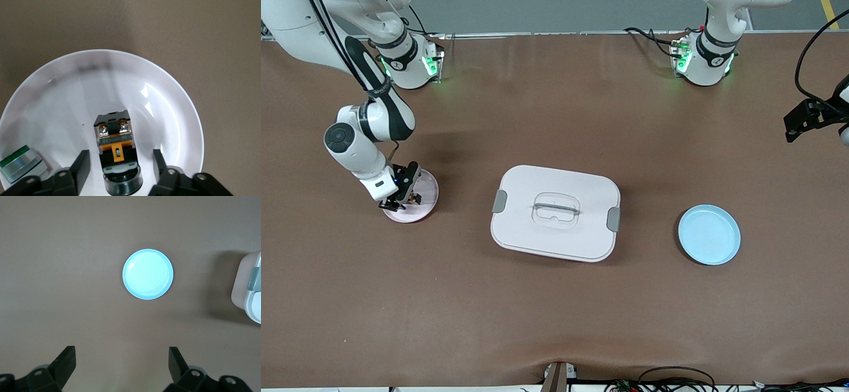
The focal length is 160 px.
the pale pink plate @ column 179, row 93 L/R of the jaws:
right
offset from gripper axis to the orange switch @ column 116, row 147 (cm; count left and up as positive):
(0.1, 2.6)
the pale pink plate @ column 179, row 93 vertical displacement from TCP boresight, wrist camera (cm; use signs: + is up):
6.6
